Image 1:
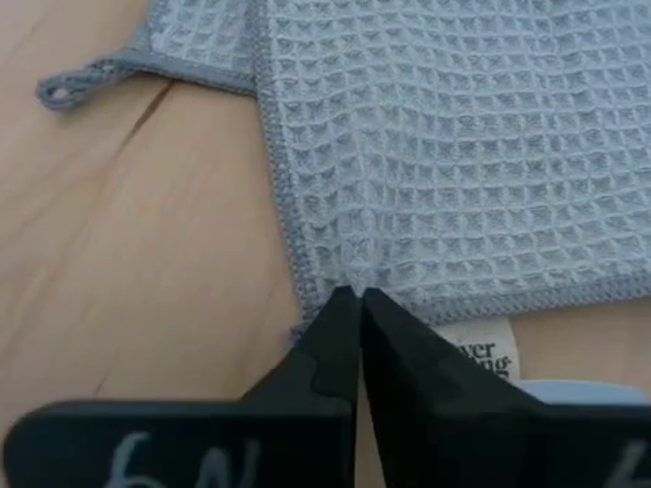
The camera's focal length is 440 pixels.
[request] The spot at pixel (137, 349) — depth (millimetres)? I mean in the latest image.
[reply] 105
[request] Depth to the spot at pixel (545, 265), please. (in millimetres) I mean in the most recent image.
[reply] 121
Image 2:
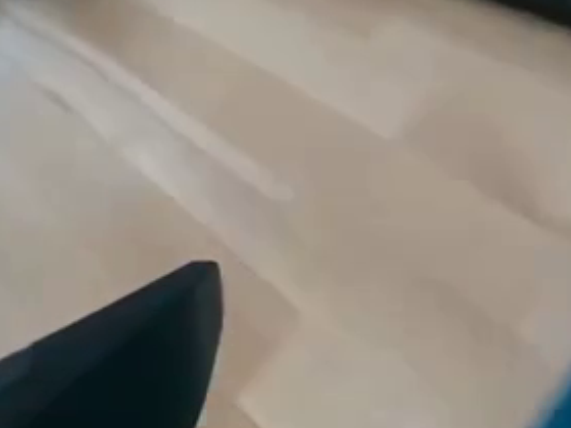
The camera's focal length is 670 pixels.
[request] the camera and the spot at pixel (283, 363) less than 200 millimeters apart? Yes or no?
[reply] No
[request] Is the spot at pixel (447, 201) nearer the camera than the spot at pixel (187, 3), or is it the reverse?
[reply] spot at pixel (447, 201)
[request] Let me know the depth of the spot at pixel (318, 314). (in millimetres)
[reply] 295
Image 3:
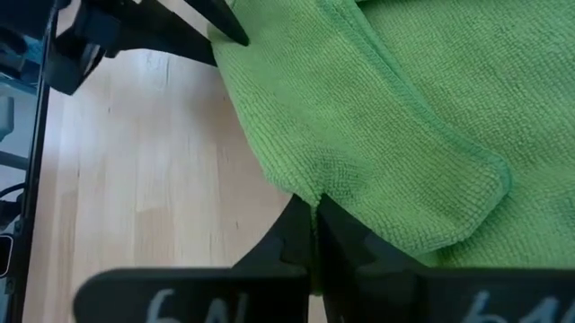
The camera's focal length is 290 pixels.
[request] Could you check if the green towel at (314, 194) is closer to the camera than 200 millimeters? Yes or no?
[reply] Yes
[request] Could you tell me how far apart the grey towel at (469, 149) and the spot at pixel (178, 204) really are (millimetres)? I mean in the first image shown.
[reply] 85
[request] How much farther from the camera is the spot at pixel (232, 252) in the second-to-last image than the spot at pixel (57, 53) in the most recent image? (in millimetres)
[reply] 156
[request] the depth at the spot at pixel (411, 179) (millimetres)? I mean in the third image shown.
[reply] 126
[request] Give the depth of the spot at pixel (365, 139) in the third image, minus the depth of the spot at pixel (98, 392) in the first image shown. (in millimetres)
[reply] 38
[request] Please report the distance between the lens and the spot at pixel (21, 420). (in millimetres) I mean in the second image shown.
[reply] 66
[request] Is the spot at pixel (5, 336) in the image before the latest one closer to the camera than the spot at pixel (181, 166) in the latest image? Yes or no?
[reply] No
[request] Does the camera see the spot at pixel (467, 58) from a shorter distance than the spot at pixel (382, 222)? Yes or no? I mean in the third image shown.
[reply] No
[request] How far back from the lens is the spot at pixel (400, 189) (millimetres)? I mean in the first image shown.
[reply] 120
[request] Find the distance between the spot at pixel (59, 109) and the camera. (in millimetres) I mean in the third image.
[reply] 359
